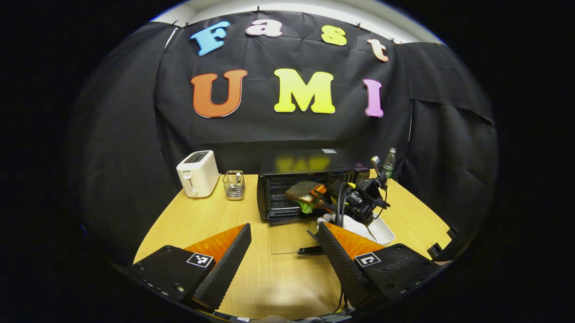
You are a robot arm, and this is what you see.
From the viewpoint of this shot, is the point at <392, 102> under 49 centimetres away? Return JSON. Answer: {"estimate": false}
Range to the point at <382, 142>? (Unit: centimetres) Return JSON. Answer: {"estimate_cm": 83}
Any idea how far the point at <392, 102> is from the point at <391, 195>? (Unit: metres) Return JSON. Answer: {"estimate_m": 0.71}
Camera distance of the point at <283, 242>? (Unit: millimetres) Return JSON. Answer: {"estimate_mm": 344}
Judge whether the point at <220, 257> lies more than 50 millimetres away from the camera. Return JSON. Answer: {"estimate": true}
